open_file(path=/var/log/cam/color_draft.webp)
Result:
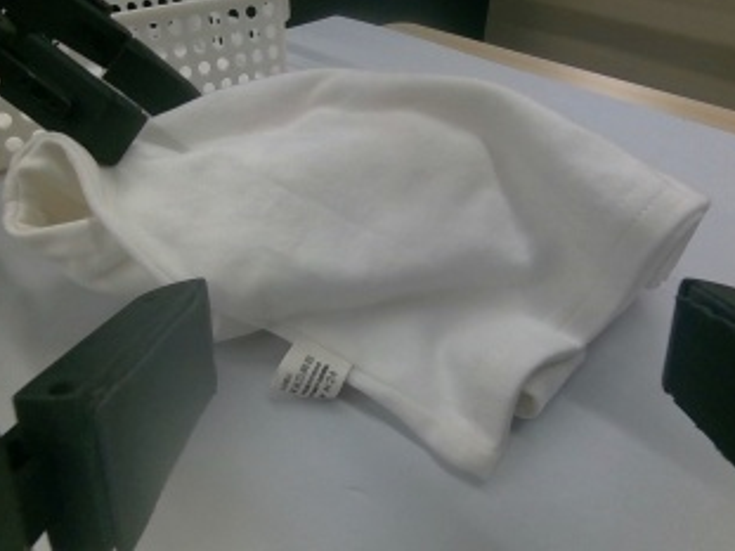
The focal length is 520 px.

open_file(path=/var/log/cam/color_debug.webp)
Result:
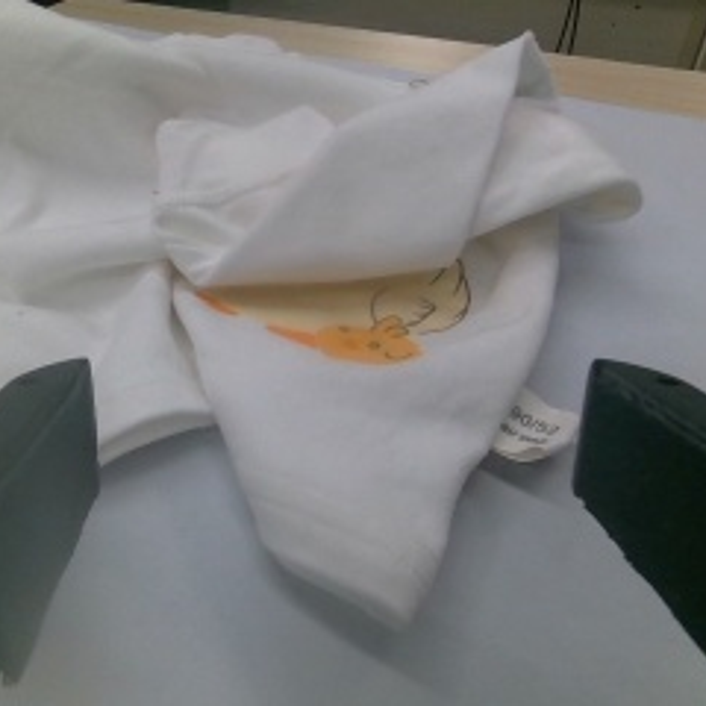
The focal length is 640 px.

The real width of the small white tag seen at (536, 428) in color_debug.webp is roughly 1.7 centimeters.
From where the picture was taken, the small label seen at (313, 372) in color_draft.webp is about 18.1 centimeters away.
